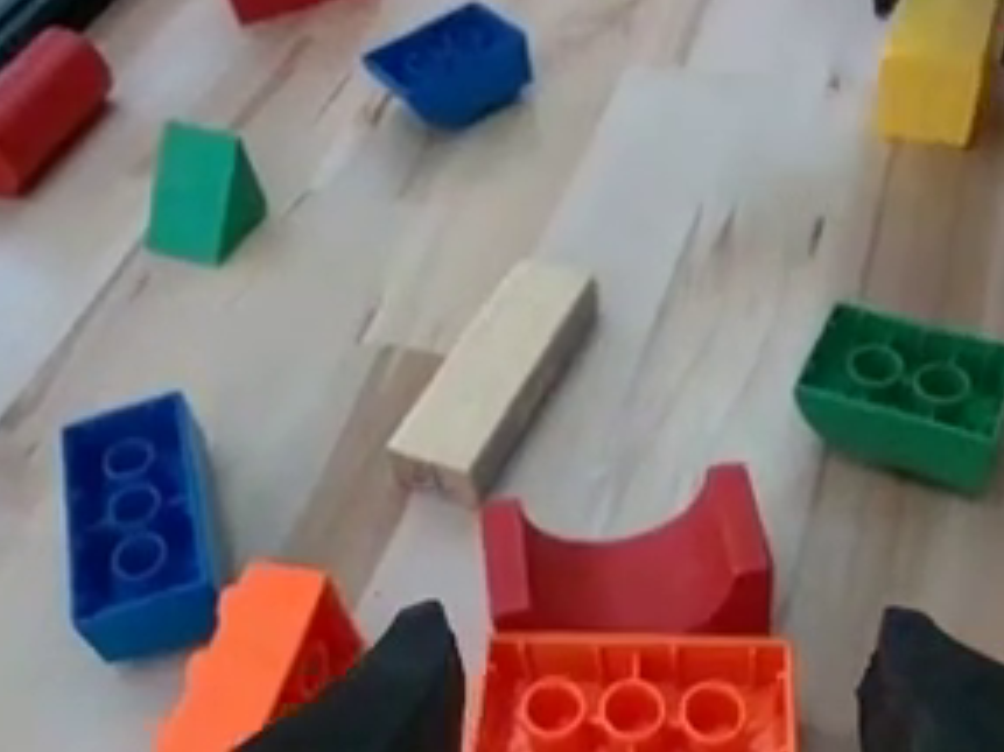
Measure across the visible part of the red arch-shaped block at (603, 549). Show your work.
Actual size ≈ 6.0 cm
Edges: (484, 549), (767, 549)
Size in the image = 767 - 484 = 283 px
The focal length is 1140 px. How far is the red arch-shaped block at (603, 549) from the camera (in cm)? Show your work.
Distance = focal length · actual size / size in the image = 1140 · 6.0 / 283 = 24.2 cm
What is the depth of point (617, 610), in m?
0.255
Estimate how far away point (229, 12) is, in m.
0.453
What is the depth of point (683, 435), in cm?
29.6
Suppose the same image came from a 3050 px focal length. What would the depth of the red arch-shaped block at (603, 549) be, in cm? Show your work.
Distance = focal length · actual size / size in the image = 3050 · 6.0 / 283 = 64.7 cm
